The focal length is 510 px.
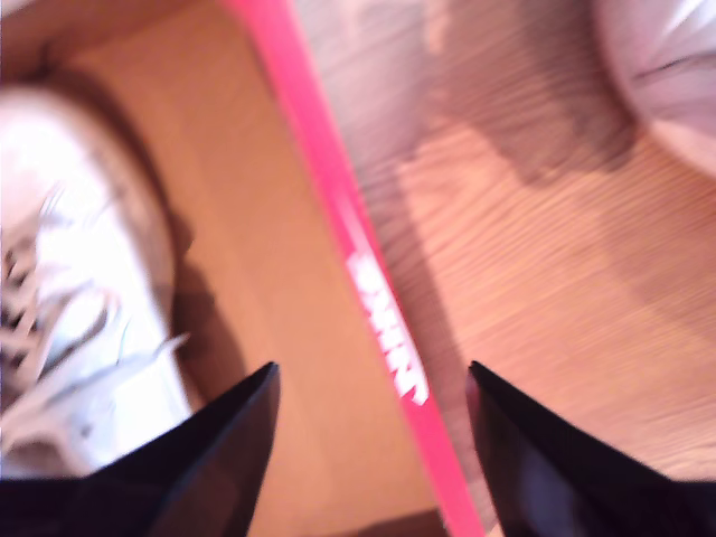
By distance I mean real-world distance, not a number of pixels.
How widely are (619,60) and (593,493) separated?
0.227 metres

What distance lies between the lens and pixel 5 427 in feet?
0.669

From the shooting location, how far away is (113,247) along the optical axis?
9.53 inches

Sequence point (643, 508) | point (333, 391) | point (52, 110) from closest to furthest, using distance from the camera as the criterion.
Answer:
point (643, 508), point (52, 110), point (333, 391)

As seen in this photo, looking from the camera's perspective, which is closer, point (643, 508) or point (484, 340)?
point (643, 508)

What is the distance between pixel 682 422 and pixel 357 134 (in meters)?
0.227

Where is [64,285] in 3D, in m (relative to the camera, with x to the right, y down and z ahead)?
(-0.135, 0.008, 0.231)

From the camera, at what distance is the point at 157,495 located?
0.071m

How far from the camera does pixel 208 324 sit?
0.296 metres

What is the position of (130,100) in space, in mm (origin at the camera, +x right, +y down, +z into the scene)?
(-125, -90, 273)

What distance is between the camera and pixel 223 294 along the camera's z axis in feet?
0.954

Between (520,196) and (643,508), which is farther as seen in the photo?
(520,196)

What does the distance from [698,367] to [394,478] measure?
17.3 centimetres

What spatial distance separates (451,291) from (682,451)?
14.9cm

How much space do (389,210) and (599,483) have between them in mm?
203

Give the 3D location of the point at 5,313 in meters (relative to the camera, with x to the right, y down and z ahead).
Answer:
(-0.163, 0.021, 0.231)

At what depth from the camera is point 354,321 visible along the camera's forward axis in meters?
0.283

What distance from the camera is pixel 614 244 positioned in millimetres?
255

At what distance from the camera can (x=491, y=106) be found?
25.1 cm

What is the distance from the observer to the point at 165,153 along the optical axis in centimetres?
27.8

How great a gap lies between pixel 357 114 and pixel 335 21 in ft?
0.150

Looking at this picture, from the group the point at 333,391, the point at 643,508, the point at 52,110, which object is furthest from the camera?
the point at 333,391
